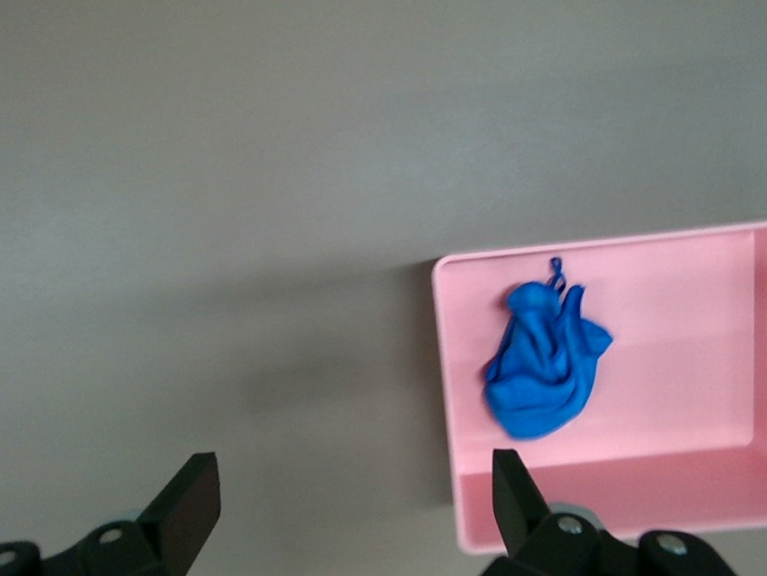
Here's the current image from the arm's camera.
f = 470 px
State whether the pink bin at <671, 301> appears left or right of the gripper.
right
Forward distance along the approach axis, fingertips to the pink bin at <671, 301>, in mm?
270 mm
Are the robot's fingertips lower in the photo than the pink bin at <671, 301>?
yes
